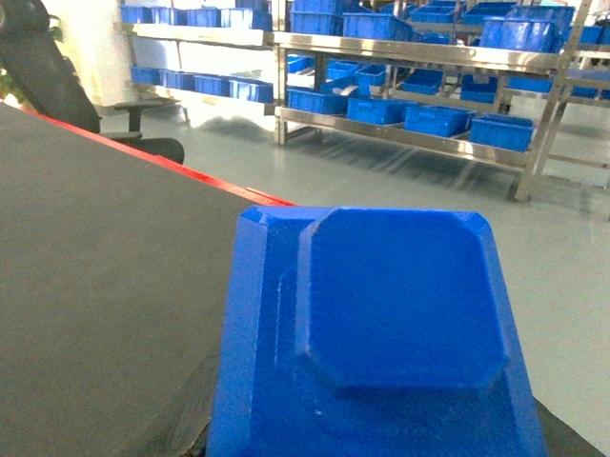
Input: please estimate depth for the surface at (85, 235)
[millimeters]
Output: 529 millimeters
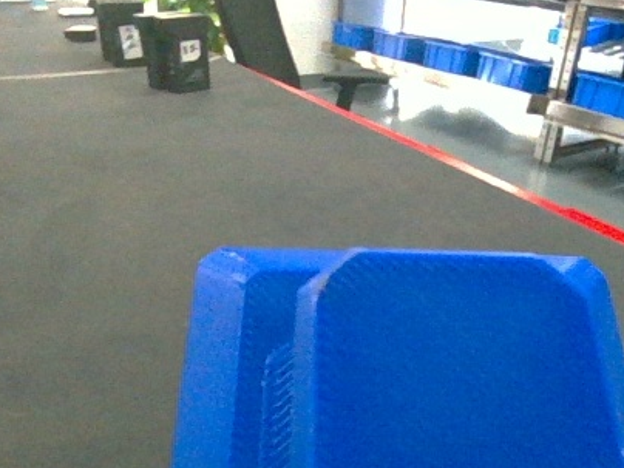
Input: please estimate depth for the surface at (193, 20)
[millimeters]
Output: 1173 millimeters
